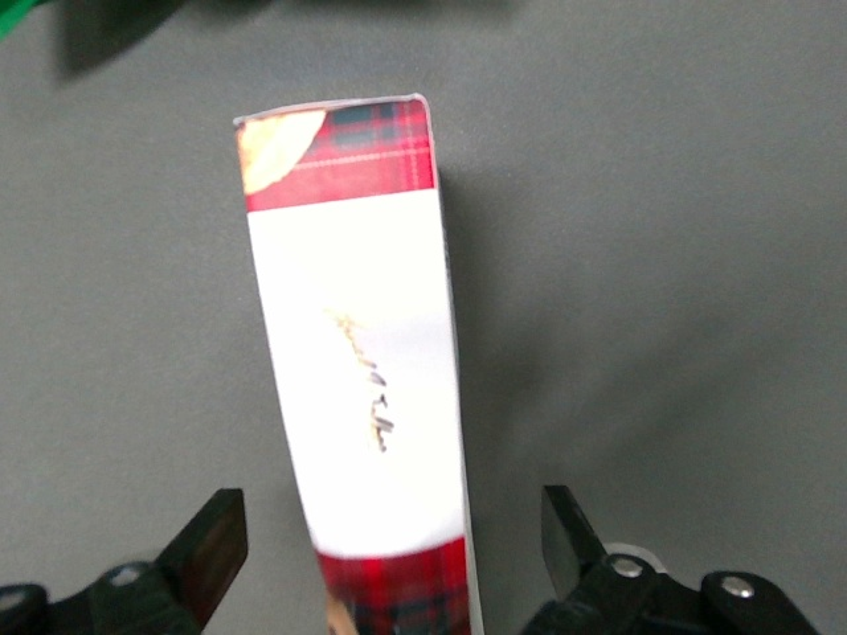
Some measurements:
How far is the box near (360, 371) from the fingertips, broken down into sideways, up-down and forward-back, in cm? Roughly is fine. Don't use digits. zero centimetres left, then five centimetres up, then five centimetres back
